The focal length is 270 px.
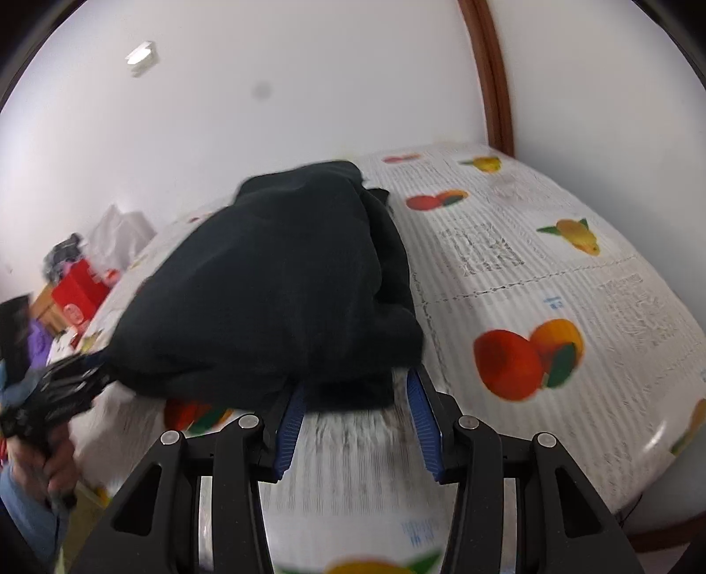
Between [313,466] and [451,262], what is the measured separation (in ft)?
0.626

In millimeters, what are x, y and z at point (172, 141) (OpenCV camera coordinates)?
(-473, -405, 484)

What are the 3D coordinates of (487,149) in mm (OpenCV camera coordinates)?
(260, -297, 433)

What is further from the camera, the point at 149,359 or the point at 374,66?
the point at 374,66

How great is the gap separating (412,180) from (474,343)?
0.302m

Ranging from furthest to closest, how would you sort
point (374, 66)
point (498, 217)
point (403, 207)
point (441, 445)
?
point (374, 66) > point (403, 207) > point (498, 217) > point (441, 445)

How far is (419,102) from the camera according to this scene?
19.04 inches

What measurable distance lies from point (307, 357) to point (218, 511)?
3.06 inches

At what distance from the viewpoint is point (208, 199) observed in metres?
0.613

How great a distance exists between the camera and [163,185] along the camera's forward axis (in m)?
0.561

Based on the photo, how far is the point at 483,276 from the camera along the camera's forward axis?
0.666 ft

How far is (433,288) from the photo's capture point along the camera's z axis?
20.9 centimetres

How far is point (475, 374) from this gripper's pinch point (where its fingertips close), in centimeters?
7.4

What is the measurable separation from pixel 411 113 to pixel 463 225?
424 mm

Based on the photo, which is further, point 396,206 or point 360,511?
point 396,206

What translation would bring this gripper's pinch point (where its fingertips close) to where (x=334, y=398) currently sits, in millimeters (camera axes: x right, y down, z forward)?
(-14, 19, 16)

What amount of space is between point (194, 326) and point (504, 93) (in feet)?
2.270

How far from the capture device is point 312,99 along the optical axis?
0.473m

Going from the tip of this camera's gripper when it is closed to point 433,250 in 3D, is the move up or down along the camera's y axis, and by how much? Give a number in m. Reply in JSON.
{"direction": "up", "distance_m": 0.083}

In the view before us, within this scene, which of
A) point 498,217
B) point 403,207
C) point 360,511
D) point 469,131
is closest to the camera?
point 360,511

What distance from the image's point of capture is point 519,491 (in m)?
0.056

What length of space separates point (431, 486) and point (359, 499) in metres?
0.038

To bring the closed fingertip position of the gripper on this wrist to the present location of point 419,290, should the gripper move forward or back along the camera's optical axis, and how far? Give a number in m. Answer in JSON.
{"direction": "forward", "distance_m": 0.081}

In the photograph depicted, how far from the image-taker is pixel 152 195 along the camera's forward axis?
1.879ft

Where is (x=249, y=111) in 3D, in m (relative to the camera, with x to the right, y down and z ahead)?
(-0.245, -0.431, 0.475)

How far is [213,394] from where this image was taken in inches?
6.07

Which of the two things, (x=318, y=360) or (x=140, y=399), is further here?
(x=140, y=399)
